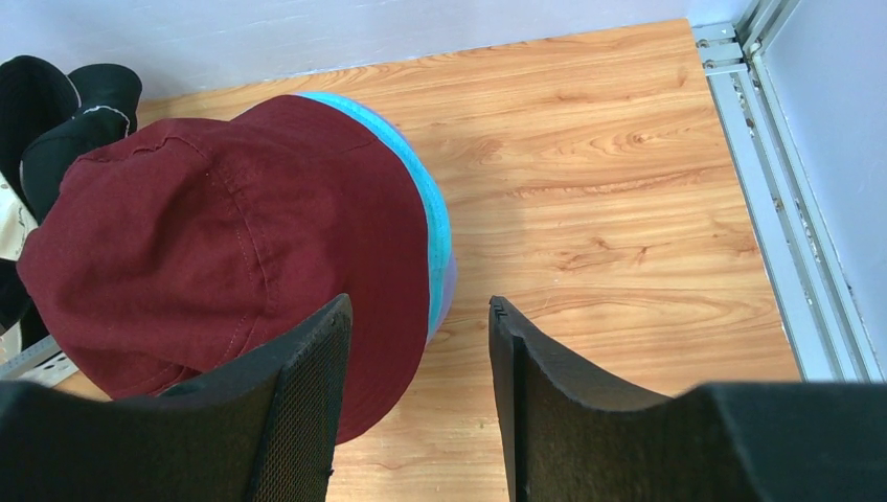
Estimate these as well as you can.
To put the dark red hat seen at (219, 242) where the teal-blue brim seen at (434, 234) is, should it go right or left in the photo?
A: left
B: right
B
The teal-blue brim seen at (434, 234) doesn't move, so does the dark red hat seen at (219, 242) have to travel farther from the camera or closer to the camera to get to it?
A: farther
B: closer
A
